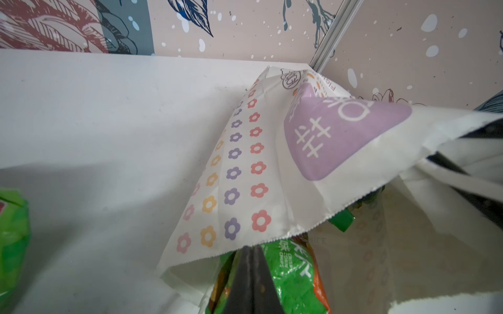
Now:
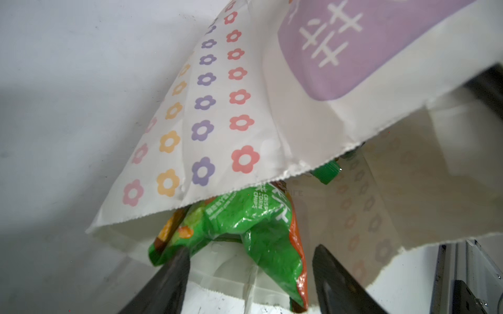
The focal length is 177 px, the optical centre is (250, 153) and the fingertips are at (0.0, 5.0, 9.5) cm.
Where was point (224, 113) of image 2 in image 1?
[247, 182]
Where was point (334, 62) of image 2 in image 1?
[315, 155]
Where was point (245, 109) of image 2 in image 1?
[262, 178]
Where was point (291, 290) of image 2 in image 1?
out of view
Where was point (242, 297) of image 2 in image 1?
out of view
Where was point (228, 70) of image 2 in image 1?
[250, 145]
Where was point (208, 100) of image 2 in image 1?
[235, 171]
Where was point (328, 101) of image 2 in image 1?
[313, 181]
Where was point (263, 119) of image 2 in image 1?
[275, 187]
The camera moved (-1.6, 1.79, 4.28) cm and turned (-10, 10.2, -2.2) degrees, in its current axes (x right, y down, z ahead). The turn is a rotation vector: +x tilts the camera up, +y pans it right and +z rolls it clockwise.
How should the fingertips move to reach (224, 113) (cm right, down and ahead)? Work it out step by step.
Same point in image 1: (247, 182)
Lens distortion: small, but non-square pixels can throw off triangulation
Depth ~ 10.2 cm
Right of the camera = (x - centre x) * depth / focal length = (224 - 250) * 10.2 / 177 = -1.5 cm
Down from the camera = (y - centre y) * depth / focal length = (113 - 153) * 10.2 / 177 = -2.3 cm
From the fingertips = (right, down, depth) - fingertips = (-1.5, -2.3, 10.2) - (0.0, 5.0, 9.5) = (-1.5, -7.3, 0.7) cm
Would the fingertips close on that exact spot? no
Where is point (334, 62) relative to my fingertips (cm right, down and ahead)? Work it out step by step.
Same point in image 1: (315, 155)
Lens distortion: small, but non-square pixels can throw off triangulation
Depth ~ 7.6 cm
Right of the camera ~ 3.6 cm
Down from the camera ~ -3.7 cm
From the fingertips = (right, down, depth) - fingertips = (3.6, -3.7, 7.6) - (0.0, 5.0, 9.5) = (3.6, -8.7, -1.9) cm
Would the fingertips close on that exact spot? no
